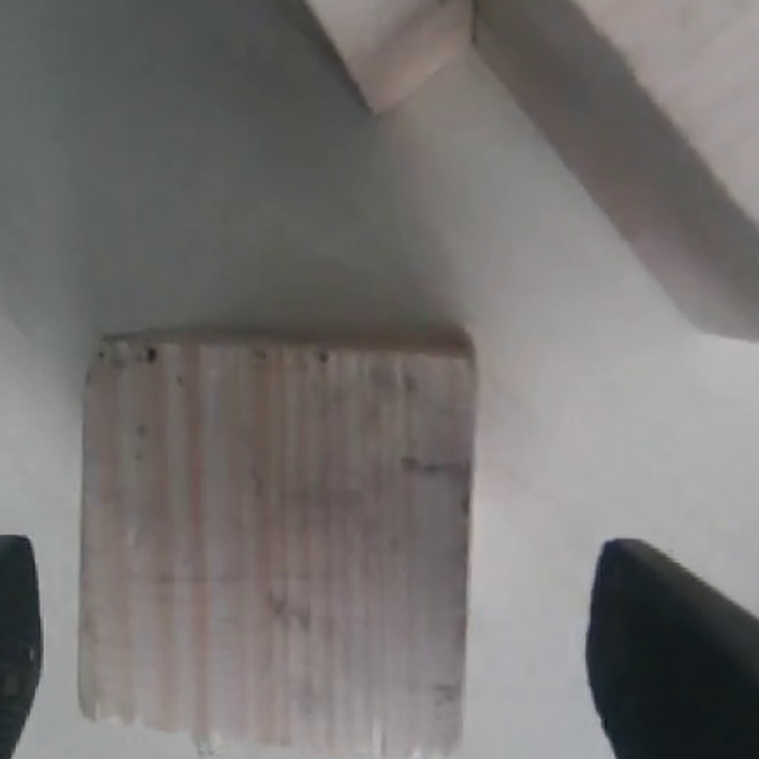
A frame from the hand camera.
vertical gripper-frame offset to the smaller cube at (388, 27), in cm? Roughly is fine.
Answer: Up: 7 centimetres.
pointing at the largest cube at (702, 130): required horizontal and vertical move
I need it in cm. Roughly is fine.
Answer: Right: 4 centimetres, up: 6 centimetres.
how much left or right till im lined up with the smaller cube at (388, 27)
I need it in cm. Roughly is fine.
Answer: Right: 1 centimetre.
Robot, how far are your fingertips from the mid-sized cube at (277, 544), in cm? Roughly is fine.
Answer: About 2 centimetres.
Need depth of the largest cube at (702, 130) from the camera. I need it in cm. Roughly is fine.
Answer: About 8 centimetres.
